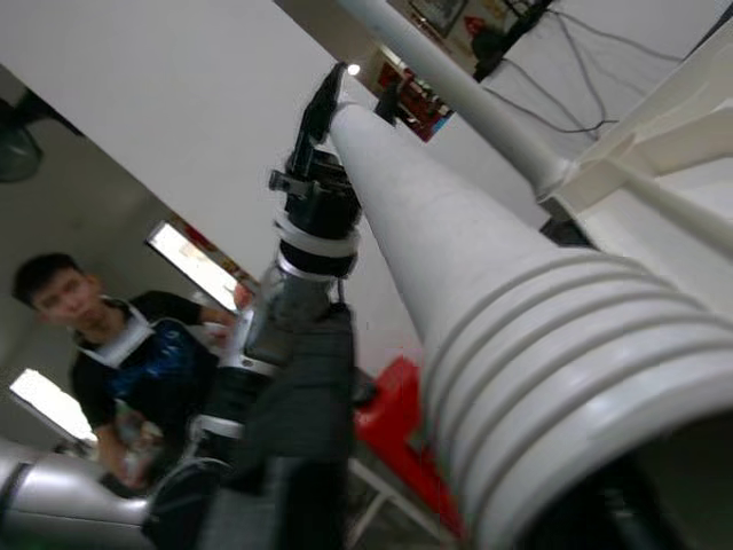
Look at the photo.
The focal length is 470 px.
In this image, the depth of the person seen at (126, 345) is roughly 1335 mm.
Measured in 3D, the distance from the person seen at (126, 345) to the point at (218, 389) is 1099 mm.
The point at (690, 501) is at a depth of 61 mm.
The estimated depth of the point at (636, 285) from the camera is 79 mm.
